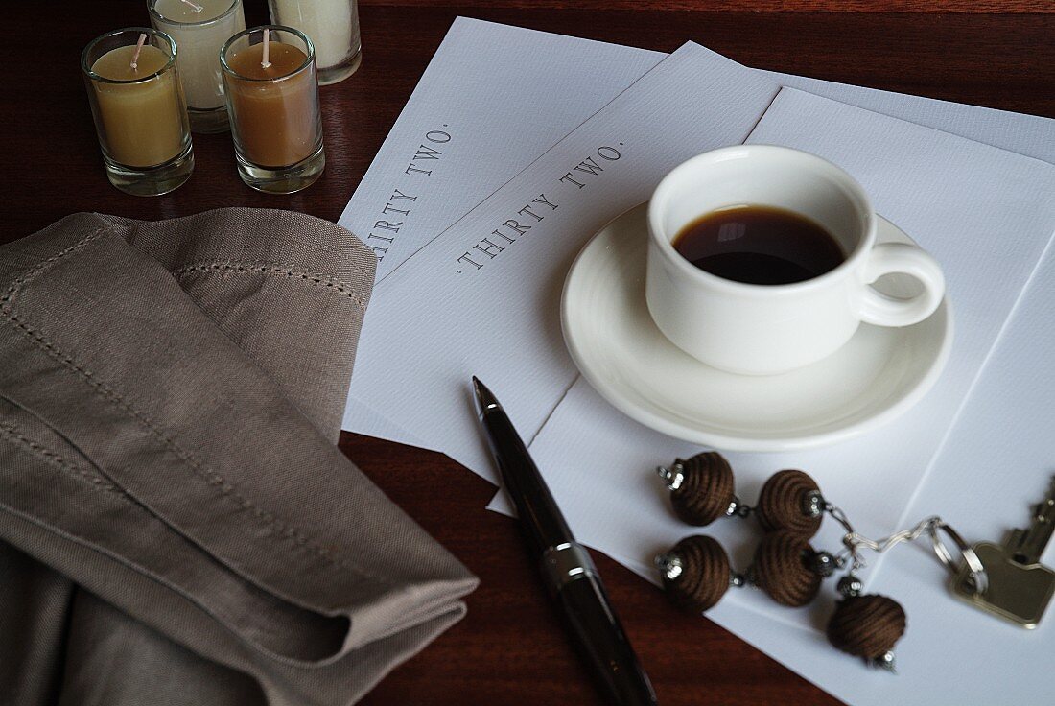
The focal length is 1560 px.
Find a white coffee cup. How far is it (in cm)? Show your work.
Position in the image: (774, 307)
Endpoints: (650, 246), (943, 291)
Apparent size = sqrt((943 - 650)^2 + (291 - 246)^2) = 296 px
Physical size: about 10.5 cm
Depth = focal length * physical size / apparent size = 1560 * 10.5 / 296 = 55.3 cm
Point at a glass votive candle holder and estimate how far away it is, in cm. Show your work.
Position in the image: (139, 109)
Endpoints: (120, 30), (158, 194)
Apparent size = sqrt((158 - 120)^2 + (194 - 30)^2) = 168 px
Physical size: about 7.0 cm
Depth = focal length * physical size / apparent size = 1560 * 7.0 / 168 = 65.0 cm
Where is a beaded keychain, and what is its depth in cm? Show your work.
Position in the image: (788, 553)
Endpoints: (674, 512), (981, 591)
Apparent size = sqrt((981 - 674)^2 + (591 - 512)^2) = 317 px
Physical size: about 10.5 cm
Depth = focal length * physical size / apparent size = 1560 * 10.5 / 317 = 51.7 cm
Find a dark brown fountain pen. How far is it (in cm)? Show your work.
Position in the image: (565, 564)
Endpoints: (473, 380), (634, 703)
Apparent size = sqrt((634 - 473)^2 + (703 - 380)^2) = 361 px
Physical size: about 11.9 cm
Depth = focal length * physical size / apparent size = 1560 * 11.9 / 361 = 51.4 cm
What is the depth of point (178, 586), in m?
0.491
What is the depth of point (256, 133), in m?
0.650
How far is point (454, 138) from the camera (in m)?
0.703
